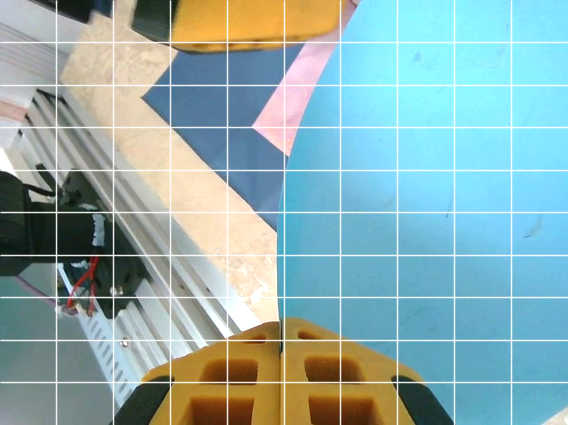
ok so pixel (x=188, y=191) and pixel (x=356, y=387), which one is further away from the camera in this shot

pixel (x=188, y=191)

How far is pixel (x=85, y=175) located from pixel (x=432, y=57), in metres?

0.415

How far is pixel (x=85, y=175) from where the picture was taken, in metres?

0.426

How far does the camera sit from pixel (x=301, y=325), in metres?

0.087

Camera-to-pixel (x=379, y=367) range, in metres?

0.067

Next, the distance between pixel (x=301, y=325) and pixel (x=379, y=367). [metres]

0.024

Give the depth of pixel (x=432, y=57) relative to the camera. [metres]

0.142

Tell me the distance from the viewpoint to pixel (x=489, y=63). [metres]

0.138

